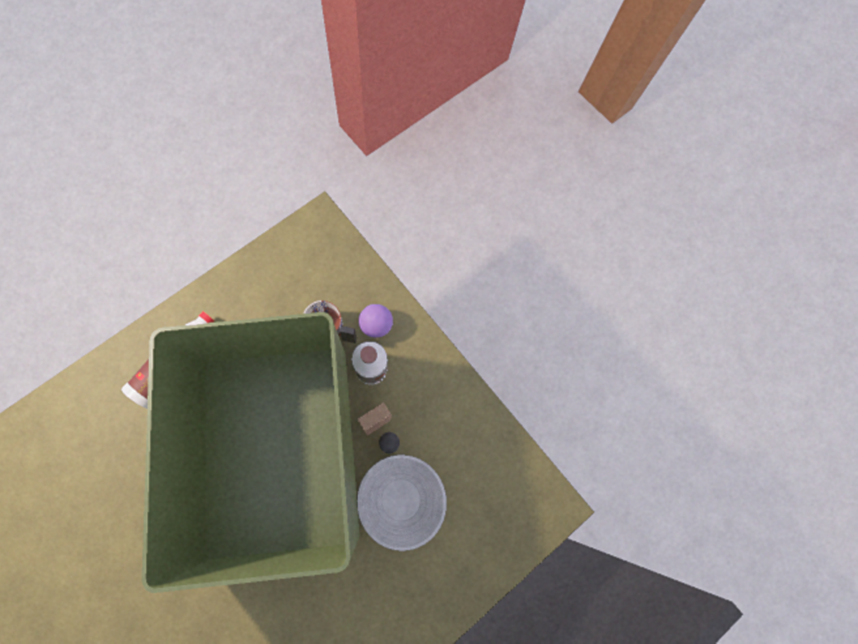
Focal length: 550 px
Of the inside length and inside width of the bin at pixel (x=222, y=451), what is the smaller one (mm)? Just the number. 274
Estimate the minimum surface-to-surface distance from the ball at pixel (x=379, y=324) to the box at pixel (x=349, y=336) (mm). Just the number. 14
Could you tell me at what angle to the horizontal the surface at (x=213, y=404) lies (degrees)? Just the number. 0
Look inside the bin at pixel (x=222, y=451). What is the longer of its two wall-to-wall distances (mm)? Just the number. 360
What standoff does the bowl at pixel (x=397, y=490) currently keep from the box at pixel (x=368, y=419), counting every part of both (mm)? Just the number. 55
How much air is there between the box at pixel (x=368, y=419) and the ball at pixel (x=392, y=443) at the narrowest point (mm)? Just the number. 15
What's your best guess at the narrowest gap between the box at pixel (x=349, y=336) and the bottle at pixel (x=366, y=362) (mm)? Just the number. 29
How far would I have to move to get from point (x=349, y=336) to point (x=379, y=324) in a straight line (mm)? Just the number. 62
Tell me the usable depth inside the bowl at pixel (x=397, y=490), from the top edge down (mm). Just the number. 61
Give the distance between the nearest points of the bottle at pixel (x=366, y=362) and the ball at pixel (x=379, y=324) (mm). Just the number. 26
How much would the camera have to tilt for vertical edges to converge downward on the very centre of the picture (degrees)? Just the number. 15
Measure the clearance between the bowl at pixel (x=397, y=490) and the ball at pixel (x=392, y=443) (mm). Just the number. 24
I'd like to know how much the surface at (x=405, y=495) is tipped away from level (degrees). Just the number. 0
